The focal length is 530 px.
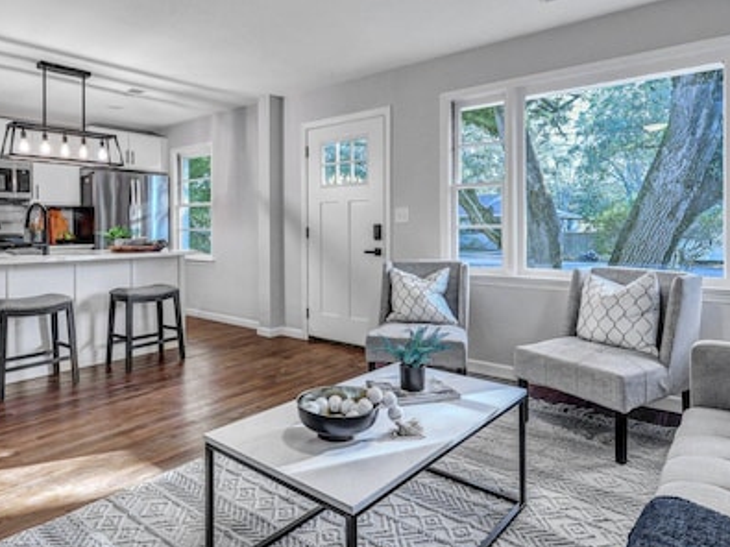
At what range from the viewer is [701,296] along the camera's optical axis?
10.0 feet

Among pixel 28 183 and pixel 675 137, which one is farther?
pixel 28 183

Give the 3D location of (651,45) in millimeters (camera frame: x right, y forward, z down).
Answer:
(1736, 3225, -1401)

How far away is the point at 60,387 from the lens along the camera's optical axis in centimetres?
359

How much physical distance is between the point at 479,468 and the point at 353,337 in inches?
95.4

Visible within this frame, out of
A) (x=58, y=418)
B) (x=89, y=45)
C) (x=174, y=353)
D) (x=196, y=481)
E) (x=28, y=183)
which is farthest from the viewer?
(x=28, y=183)

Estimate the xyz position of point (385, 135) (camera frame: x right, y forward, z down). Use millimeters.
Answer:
(163, 4436, -1188)

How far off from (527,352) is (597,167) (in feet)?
4.92

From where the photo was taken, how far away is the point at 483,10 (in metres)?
3.20

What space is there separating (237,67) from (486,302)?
2.76 meters

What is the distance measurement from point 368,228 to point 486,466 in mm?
2502

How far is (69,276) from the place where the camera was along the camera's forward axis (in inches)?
155

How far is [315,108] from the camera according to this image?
4934 millimetres

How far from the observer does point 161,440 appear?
2796 millimetres

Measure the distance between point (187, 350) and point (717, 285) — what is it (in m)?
3.95

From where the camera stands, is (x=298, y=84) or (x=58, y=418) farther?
(x=298, y=84)

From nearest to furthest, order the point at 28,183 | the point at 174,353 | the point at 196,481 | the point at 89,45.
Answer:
the point at 196,481 → the point at 89,45 → the point at 174,353 → the point at 28,183

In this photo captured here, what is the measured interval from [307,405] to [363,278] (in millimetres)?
3072

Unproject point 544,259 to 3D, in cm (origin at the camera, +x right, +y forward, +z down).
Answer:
(126, 383, -11)

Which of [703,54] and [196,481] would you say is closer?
[196,481]

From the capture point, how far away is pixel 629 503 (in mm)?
2265

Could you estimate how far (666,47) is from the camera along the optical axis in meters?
3.18

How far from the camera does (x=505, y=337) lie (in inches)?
154
